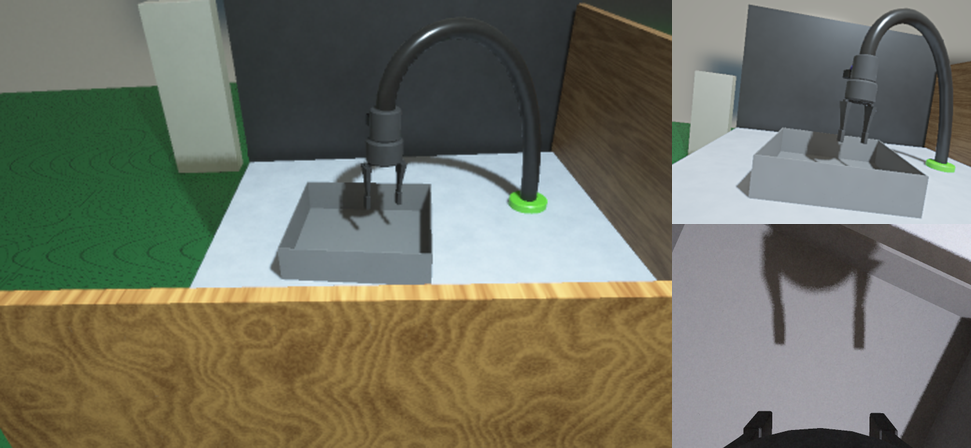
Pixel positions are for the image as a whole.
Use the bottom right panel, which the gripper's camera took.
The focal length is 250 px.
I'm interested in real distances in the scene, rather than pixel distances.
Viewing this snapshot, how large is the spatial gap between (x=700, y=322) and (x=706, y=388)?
6.5 centimetres

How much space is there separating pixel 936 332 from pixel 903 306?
0.040 m

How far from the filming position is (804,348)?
0.807 feet

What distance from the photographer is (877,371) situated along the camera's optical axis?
0.796 feet

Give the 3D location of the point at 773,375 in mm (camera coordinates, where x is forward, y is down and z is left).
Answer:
(248, 39, 48)

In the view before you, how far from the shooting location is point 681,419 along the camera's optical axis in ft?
0.836

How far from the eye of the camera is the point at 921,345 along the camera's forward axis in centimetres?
24.0

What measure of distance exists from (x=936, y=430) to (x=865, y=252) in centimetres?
17.2

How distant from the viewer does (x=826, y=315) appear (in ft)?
0.800

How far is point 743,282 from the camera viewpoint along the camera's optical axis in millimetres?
247

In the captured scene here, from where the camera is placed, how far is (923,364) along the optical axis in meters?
0.240

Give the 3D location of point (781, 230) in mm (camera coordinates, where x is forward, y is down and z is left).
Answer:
(236, -99, 37)

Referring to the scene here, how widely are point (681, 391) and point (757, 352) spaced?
0.088 metres

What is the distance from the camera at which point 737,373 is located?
0.250 meters

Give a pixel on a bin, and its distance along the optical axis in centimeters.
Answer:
(808, 338), 24.5 centimeters
